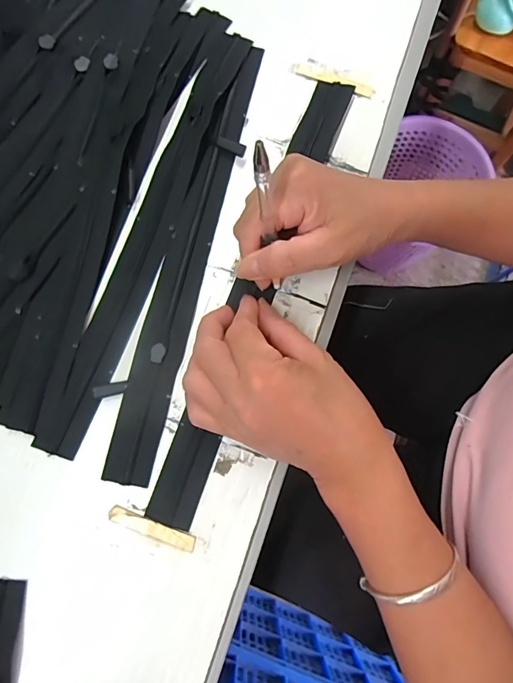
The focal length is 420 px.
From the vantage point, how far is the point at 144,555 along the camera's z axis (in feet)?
0.90

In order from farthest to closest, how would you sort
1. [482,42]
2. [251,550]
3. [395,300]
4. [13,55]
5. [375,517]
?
[482,42] → [395,300] → [13,55] → [251,550] → [375,517]

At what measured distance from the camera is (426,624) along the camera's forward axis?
249 millimetres

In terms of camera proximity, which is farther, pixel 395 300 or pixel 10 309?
pixel 395 300

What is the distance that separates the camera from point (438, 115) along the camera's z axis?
0.87 metres

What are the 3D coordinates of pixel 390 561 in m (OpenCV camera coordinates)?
(0.081, 0.133, 0.256)

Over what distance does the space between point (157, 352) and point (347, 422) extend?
5.29 inches

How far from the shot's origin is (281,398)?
0.757 ft

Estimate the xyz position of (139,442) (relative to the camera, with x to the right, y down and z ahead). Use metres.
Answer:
(-0.080, 0.069, 0.289)

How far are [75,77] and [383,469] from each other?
36.2cm

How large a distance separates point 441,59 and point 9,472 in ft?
3.03

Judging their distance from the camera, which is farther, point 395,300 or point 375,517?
point 395,300

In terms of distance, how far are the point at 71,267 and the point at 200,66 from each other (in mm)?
196

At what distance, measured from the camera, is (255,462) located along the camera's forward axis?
0.947ft

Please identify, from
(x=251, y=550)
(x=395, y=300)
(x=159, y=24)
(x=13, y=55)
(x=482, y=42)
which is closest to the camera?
(x=251, y=550)

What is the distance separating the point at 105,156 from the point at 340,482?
0.28 meters

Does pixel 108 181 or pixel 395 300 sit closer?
pixel 108 181

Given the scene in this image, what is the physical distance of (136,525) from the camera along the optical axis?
0.909ft

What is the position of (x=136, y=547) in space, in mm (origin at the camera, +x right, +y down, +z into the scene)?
(-78, 134, 276)

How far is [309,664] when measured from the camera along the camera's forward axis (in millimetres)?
740

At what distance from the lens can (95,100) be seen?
327mm

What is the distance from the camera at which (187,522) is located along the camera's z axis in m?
0.28

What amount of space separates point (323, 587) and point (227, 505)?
0.671ft
